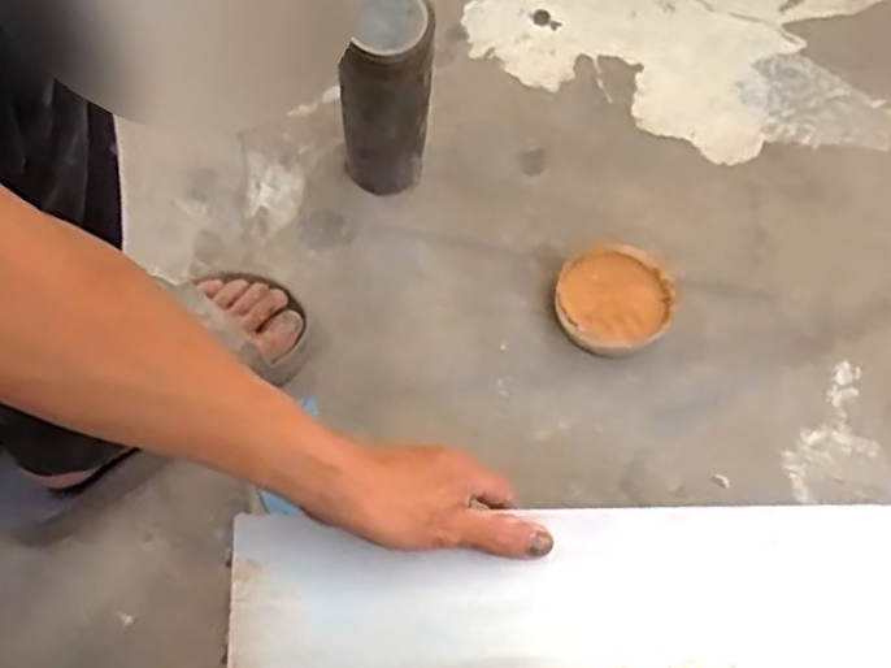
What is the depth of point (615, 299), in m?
0.766
